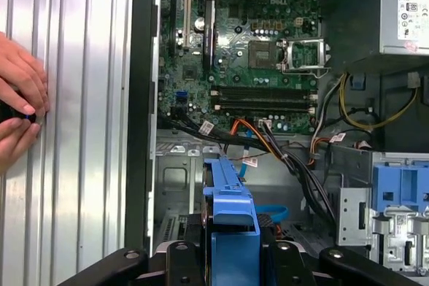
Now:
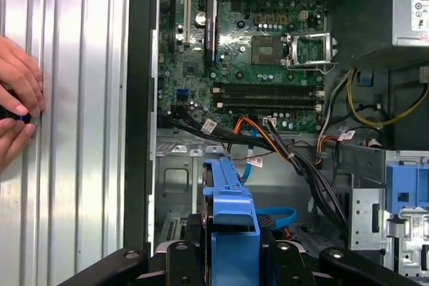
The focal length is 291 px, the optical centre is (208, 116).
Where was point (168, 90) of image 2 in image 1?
[167, 92]
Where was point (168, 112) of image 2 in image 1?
[168, 114]
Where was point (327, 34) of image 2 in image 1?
[321, 40]
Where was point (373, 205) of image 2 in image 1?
[360, 203]
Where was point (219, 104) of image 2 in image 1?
[216, 106]
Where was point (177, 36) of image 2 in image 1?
[177, 40]
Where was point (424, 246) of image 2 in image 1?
[407, 242]
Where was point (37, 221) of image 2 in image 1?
[41, 218]
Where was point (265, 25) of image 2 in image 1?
[261, 31]
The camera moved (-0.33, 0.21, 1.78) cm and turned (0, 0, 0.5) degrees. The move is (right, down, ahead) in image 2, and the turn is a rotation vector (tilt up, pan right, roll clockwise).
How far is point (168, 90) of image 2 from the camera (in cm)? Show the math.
Match in image 1: (167, 92)
Lens distortion: small
Corrected for the turn = (167, 92) rotated by (0, 0, -0.5) degrees = (167, 92)
Shift in y = 92 - 90 = 2 px, too small to triangulate
Estimated depth ≈ 41.7 cm
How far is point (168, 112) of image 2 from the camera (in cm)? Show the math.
Match in image 1: (168, 114)
Lens distortion: small
Corrected for the turn = (168, 114) rotated by (0, 0, -0.5) degrees = (168, 114)
Shift in y = 114 - 112 = 2 px, too small to triangulate
Estimated depth ≈ 40.6 cm
